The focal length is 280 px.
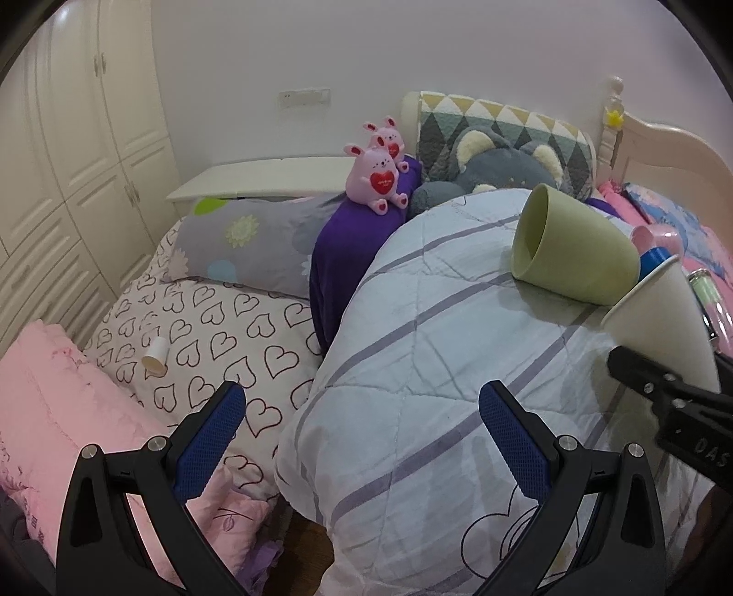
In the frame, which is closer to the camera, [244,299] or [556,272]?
[556,272]

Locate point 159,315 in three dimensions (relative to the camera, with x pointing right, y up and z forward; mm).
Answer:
(-674, -46, 767)

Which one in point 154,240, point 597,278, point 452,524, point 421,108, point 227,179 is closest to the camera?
point 452,524

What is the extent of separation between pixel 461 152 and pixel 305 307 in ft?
2.163

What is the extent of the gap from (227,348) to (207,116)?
126.1 cm

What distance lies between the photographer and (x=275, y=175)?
105.0 centimetres

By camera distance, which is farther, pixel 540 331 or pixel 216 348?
pixel 216 348

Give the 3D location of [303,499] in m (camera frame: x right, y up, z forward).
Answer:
(-0.052, -0.180, 0.206)

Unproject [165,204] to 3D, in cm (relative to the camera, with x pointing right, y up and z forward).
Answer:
(-119.9, 59.4, 134.9)

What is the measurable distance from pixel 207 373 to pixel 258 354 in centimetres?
14.8

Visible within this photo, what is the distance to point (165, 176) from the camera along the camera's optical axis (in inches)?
50.35

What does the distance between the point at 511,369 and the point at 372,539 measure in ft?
0.384

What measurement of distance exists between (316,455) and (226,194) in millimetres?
1112

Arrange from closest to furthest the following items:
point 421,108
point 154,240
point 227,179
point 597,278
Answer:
1. point 597,278
2. point 421,108
3. point 227,179
4. point 154,240

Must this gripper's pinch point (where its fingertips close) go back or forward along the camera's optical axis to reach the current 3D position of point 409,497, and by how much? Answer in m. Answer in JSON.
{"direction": "back", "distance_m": 0.029}

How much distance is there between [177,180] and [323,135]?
3.390 ft

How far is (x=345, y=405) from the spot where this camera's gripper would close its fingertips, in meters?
0.025

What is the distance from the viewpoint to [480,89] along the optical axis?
768mm

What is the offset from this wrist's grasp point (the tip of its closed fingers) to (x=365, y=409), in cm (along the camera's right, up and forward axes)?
(0.3, -2.0, 0.6)

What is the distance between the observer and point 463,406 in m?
0.130

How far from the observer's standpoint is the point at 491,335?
16.1cm

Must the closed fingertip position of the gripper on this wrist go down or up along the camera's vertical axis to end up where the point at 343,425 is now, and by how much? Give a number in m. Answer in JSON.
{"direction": "down", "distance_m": 0.029}

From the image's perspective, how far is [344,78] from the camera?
2.866 ft

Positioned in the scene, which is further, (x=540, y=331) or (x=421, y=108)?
(x=421, y=108)

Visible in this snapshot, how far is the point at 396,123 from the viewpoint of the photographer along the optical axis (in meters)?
0.912

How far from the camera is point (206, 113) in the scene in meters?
1.076

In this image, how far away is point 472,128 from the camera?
0.724 metres
